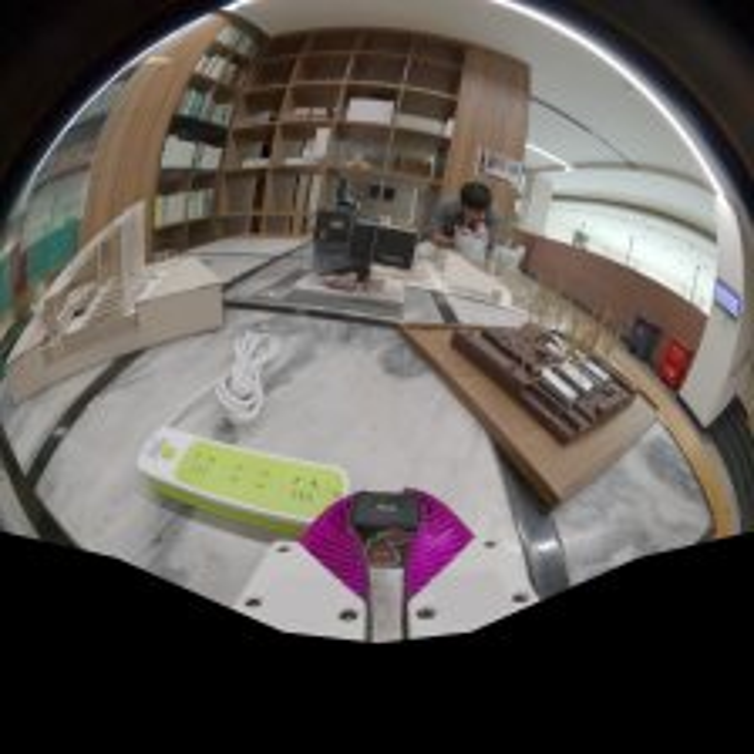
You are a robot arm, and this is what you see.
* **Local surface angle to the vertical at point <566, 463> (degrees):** 90°
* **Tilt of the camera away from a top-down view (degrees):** 58°
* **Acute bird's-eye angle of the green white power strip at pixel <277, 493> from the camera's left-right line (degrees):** 2°
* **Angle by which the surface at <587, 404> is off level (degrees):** 1°
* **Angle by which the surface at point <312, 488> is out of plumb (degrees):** 89°
